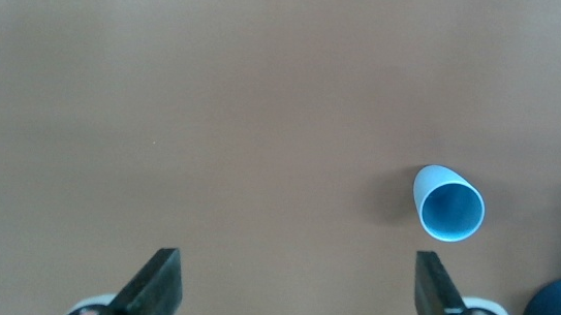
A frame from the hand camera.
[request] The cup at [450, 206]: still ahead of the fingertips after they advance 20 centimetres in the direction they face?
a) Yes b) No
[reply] a
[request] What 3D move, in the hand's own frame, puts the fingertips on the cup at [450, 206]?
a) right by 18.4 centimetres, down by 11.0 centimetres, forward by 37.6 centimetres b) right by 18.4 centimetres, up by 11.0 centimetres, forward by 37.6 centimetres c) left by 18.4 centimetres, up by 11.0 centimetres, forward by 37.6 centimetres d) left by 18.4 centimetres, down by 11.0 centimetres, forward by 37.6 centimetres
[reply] a
